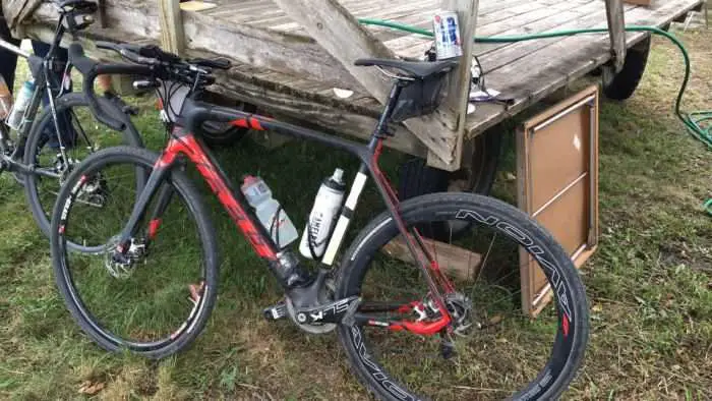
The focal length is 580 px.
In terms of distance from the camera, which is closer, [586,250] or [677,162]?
[586,250]

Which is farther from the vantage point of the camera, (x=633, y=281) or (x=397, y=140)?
(x=633, y=281)

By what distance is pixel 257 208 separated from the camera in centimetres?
263

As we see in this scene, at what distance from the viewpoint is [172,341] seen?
2664 millimetres

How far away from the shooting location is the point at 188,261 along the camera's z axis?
3.36 metres

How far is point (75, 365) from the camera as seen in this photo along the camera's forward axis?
271 centimetres

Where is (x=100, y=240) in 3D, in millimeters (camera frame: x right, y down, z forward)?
(-1506, 236, 3406)

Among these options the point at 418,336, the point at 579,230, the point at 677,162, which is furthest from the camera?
the point at 677,162

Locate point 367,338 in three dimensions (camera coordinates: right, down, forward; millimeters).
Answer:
(54, 640, 2686)

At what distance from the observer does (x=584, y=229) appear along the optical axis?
3551 millimetres

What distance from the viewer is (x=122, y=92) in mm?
3416

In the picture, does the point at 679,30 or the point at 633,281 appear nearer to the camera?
the point at 633,281

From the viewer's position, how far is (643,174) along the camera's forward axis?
4734 millimetres

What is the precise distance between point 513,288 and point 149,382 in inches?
76.3

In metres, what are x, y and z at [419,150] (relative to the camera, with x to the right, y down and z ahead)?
(0.28, -0.22, 2.54)

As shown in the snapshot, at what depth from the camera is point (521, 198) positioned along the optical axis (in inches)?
112

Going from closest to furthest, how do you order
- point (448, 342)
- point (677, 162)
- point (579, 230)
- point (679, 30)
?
point (448, 342), point (579, 230), point (677, 162), point (679, 30)

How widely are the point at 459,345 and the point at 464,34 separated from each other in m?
1.30

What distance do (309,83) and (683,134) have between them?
433 cm

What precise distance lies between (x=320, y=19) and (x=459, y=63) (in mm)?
606

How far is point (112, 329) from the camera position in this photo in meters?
2.92

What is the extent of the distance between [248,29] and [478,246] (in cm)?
185

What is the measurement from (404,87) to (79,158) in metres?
2.58
